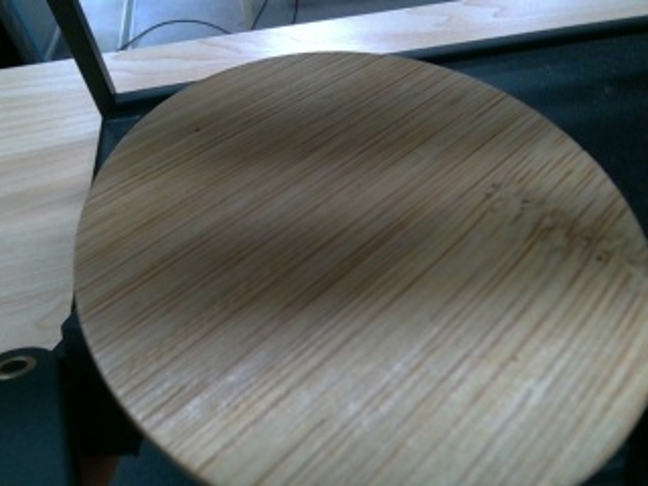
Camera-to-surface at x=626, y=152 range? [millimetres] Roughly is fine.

The camera is 206 millimetres from the surface at x=626, y=152.

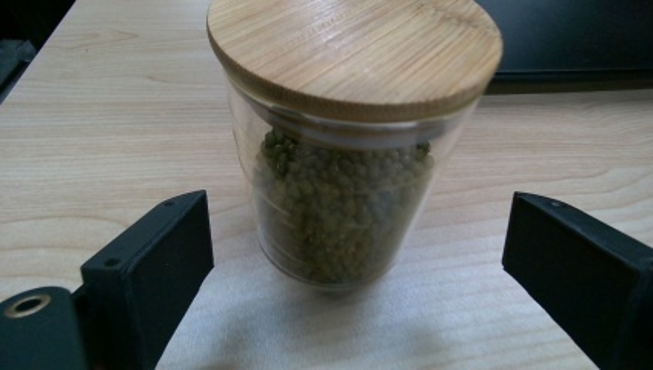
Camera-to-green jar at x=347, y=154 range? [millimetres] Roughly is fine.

The camera is 70 millimetres from the green jar at x=347, y=154.

